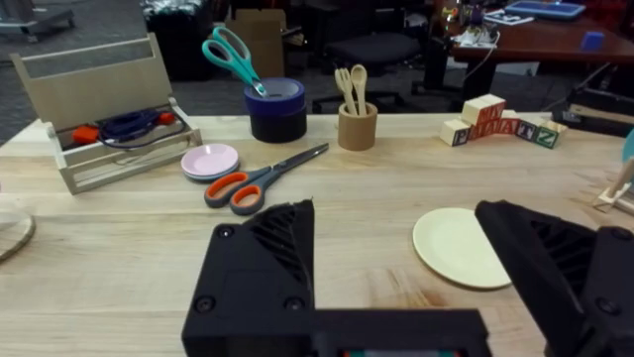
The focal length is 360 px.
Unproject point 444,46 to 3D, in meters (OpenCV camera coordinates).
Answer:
(0.503, -0.525, 1.395)

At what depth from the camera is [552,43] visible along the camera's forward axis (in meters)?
1.38

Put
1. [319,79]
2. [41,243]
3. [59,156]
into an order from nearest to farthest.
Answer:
[41,243] < [59,156] < [319,79]

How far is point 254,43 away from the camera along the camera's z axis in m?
3.00

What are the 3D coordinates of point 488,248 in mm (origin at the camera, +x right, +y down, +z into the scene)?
(190, 72, 392)

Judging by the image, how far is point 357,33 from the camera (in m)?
2.37

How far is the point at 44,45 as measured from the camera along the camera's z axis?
4.21 metres

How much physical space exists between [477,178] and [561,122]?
247 millimetres

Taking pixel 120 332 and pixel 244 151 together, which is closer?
pixel 120 332

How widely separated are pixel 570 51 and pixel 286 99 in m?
1.27

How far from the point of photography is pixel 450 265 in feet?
1.23

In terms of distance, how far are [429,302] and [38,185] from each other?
1.714ft

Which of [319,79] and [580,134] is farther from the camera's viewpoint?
[319,79]

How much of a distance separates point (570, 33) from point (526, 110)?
4.051ft

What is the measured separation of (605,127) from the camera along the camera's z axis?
593 millimetres

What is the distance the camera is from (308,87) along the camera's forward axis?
305.0 centimetres

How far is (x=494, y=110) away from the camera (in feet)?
1.84

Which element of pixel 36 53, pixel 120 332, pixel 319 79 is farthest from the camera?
pixel 36 53

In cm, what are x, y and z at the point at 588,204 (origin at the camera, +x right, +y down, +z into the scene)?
(34.4, 2.8, 45.2)

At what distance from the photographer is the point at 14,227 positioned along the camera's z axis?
0.42m

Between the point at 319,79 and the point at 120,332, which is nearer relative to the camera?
the point at 120,332

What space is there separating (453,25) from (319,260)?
1.53 m

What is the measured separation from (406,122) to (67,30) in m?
5.66
